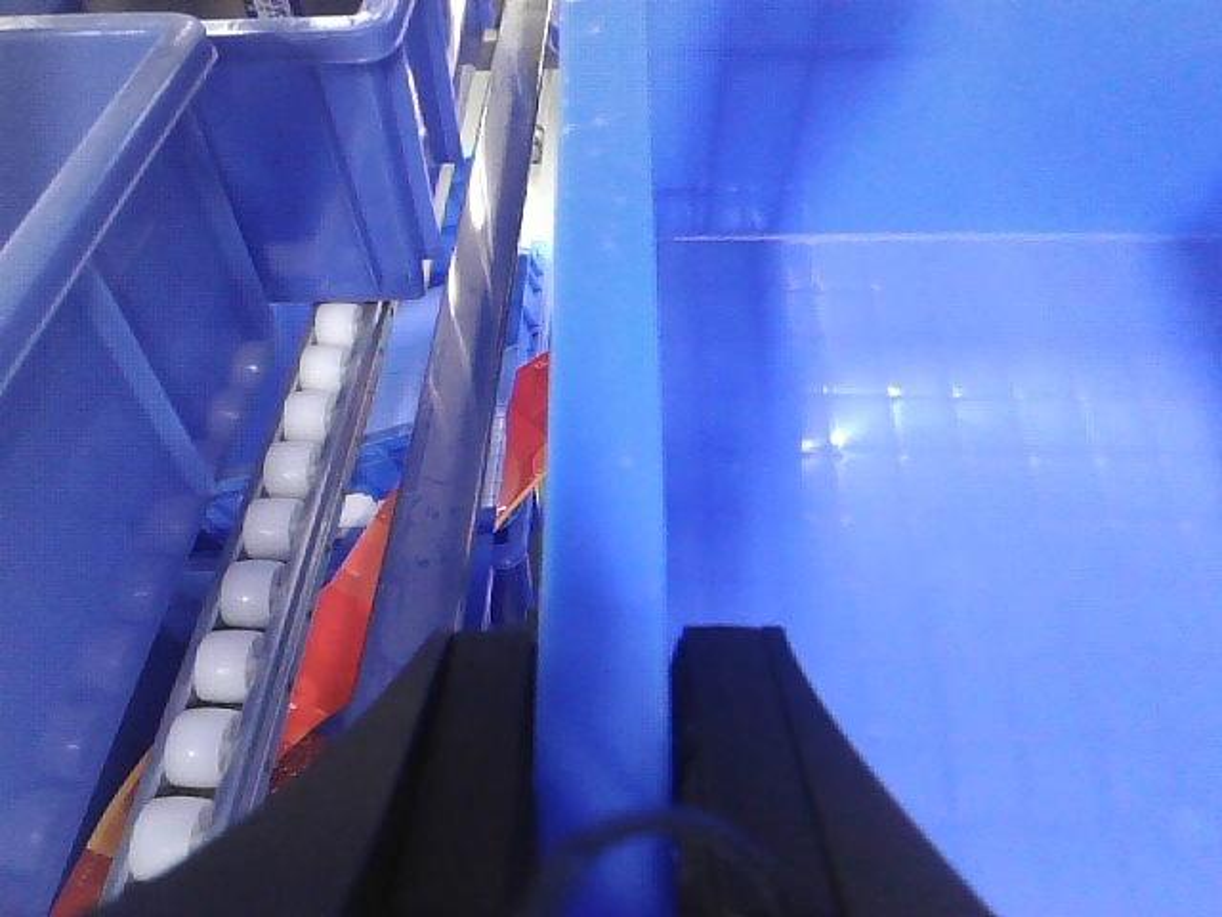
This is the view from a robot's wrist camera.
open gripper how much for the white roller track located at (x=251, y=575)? 24 millimetres
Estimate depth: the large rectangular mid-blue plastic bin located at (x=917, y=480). 297 millimetres
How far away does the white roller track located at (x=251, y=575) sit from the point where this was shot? 430 millimetres
